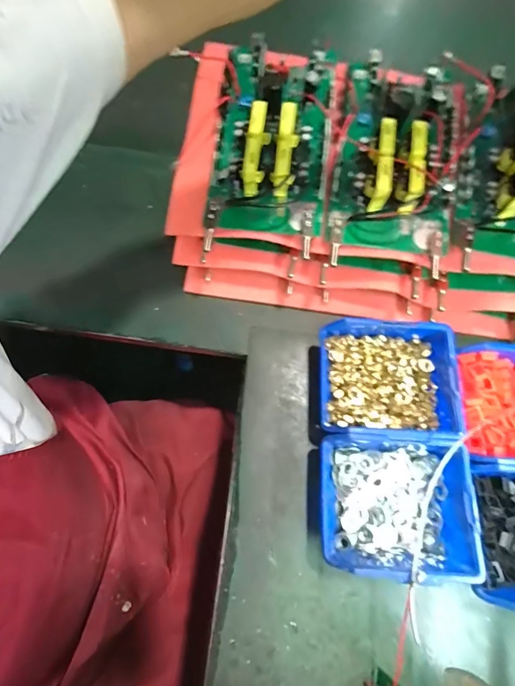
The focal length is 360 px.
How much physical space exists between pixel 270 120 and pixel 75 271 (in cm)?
29.6

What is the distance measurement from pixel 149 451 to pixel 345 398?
312 mm

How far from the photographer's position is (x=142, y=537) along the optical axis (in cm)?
51.7

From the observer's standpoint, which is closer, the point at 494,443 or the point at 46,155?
the point at 46,155

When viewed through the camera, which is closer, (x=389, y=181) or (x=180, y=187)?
(x=389, y=181)

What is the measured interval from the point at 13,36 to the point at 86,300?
1.050 feet

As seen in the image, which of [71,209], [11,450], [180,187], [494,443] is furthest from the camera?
[71,209]

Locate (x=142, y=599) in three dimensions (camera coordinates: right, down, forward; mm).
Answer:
(-160, 356, 489)

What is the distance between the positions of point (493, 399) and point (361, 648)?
0.286 m

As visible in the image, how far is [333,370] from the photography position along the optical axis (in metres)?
0.400

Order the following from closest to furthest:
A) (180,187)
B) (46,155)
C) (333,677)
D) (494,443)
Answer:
(46,155) → (333,677) → (494,443) → (180,187)

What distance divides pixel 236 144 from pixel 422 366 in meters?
0.325

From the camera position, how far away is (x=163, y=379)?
1003 mm

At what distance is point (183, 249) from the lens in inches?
17.24

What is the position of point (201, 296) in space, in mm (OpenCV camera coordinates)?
(-72, -58, 462)

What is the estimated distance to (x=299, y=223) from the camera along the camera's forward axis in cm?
40.6

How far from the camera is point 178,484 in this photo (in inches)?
20.83

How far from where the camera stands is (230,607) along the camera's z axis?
34.6 cm

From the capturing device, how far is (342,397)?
0.393m

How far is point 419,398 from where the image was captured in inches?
16.03

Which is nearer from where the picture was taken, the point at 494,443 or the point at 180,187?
the point at 494,443

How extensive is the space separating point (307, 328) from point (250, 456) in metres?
0.167

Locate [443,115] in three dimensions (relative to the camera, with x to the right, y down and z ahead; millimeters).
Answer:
(218, -268, 449)
